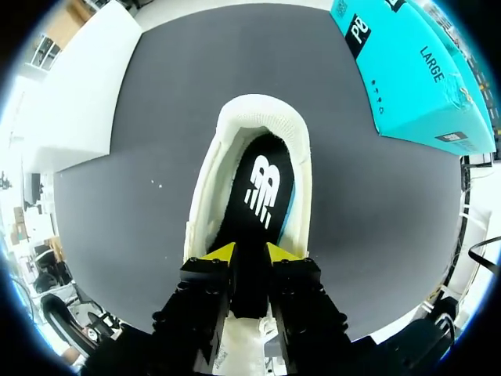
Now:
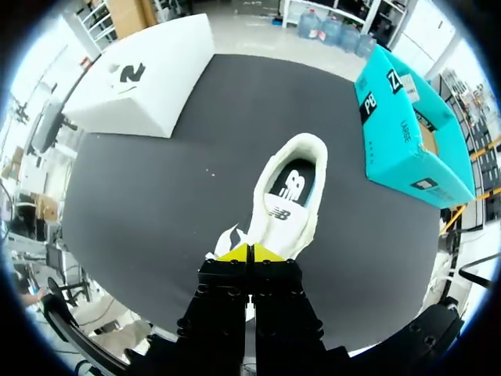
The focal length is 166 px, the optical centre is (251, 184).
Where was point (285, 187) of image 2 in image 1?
[251, 187]
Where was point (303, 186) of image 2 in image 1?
[279, 182]
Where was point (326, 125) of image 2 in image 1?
[303, 68]
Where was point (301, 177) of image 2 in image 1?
[273, 167]
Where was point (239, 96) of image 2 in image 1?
[173, 69]
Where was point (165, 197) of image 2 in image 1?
[128, 226]
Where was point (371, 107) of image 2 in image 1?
[362, 34]
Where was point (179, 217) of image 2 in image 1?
[147, 245]
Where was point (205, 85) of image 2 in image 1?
[135, 73]
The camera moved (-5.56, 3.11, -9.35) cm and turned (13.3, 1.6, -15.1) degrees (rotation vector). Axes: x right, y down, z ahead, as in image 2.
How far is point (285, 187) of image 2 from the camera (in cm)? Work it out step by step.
Same point in image 1: (251, 187)
Lens distortion: small
With the camera's turn undone = (251, 187) rotated by (-13.3, -1.6, 15.1) degrees = (240, 225)
Disparity in x = 240 - 285 = -45 px
Pixels from centre = 240 - 251 = -11 px
Depth = (focal length * move right - pixels from centre * move ahead) / disparity = (166 * (-5.56) - (-11) * (-9.35)) / (-45) = (-922.96 - 102.85) / (-45) = -1025.81 / (-45) = 22.8 cm
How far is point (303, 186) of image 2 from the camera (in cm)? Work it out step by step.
Same point in image 1: (279, 182)
Lens distortion: small
With the camera's turn undone = (279, 182) rotated by (-13.3, -1.6, 15.1) degrees = (269, 228)
Disparity in y = 228 - 186 = 42 px
Pixels from centre = 228 - 184 = 44 px
Depth = (focal length * move down - pixels from centre * move ahead) / disparity = (166 * 3.11 - 44 * (-9.35)) / 42 = (516.26 - (-411.4)) / 42 = 927.66 / 42 = 22.1 cm
